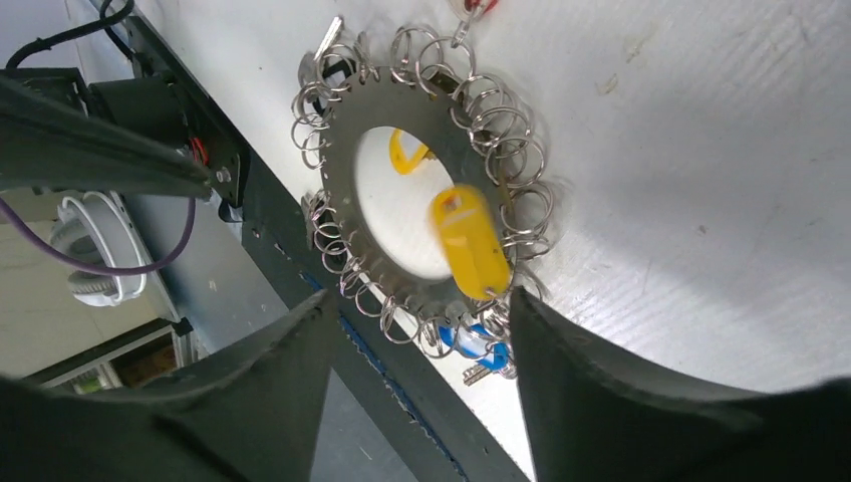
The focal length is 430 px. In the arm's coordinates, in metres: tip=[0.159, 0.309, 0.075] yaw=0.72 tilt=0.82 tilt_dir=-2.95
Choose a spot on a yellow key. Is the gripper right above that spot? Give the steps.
Yellow key: pixel (462, 221)
Where the gripper would land: (511, 240)
Gap right in the picture ~ -0.017 m
Gap up in the picture ~ 0.007 m
Picture right, in the arm's axes = (cos(yaw), sin(yaw)) = (cos(0.72), sin(0.72)) = (0.752, 0.659)
Picture up, in the arm's axes = (-sin(yaw), cos(yaw)) = (-0.659, 0.752)
Move = gap right * picture right + gap up * picture up = -0.017 * (0.752, 0.659) + 0.007 * (-0.659, 0.752) = (-0.017, -0.006) m
New position = tip + move = (0.159, 0.309) + (-0.017, -0.006) = (0.142, 0.303) m
Distance to move = sqrt((-0.017)**2 + (-0.006)**2) = 0.018 m
Lined up (within 0.02 m)? 0.018 < 0.02, so yes
